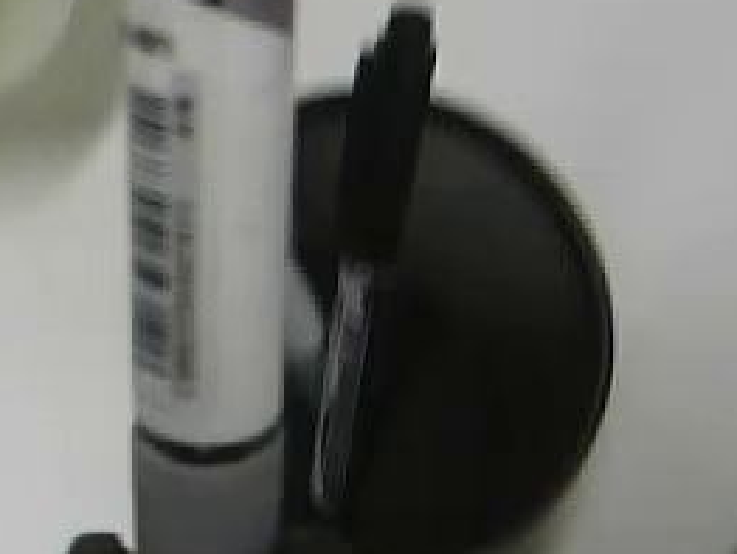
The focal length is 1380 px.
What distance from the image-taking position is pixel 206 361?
0.099m

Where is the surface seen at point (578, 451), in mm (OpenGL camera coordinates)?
(34, -29, -231)

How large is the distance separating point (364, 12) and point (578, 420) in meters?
0.151

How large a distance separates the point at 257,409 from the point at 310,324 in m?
0.159

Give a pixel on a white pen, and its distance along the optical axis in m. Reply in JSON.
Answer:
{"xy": [209, 296], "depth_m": 0.097}

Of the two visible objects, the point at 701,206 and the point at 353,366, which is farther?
the point at 701,206

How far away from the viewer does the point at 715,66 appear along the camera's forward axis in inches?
14.21

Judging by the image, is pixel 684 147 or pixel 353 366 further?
pixel 684 147

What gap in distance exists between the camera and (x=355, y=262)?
24.6 centimetres

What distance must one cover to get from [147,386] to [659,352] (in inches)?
9.98

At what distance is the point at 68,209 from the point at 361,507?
0.363 feet

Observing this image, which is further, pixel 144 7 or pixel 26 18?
pixel 26 18

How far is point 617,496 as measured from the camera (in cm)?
33.0

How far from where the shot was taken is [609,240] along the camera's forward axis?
34.6cm

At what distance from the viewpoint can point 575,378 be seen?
0.246m

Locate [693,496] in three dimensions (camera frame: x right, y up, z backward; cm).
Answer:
(7.6, -5.2, -33.2)

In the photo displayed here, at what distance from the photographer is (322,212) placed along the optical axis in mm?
249

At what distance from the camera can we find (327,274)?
10.03 inches
